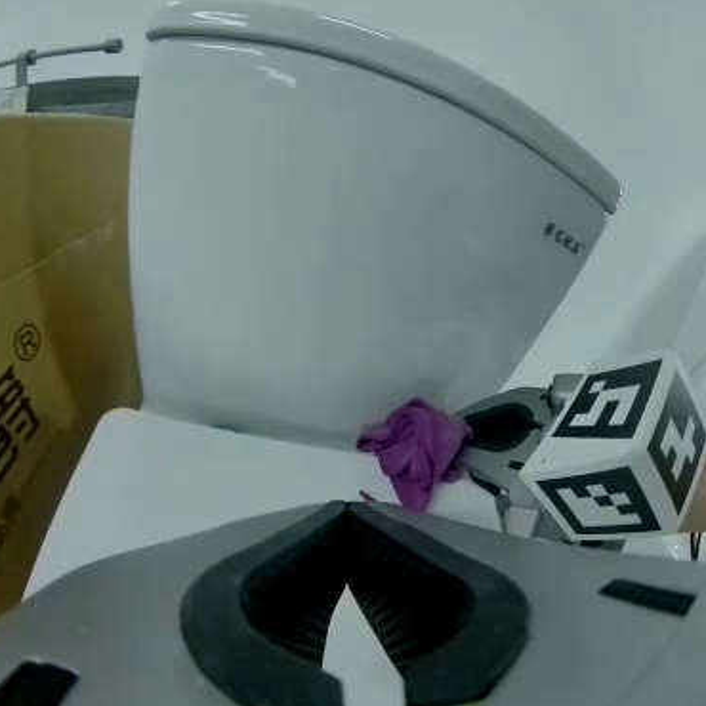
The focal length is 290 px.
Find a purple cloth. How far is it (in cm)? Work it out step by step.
Location: (420, 439)
Edges: (388, 476), (449, 415)
Span in pixels = sqrt((449 - 388)**2 + (476 - 415)**2) = 86 px
Real span ~ 7.1 cm
Distance = focal length * real span / span in pixels = 290 * 7.1 / 86 = 23.9 cm
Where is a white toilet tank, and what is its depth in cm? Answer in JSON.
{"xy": [361, 228], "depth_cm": 17.5}
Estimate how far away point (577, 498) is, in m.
0.113
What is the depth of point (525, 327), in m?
0.227
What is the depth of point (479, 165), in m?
0.151
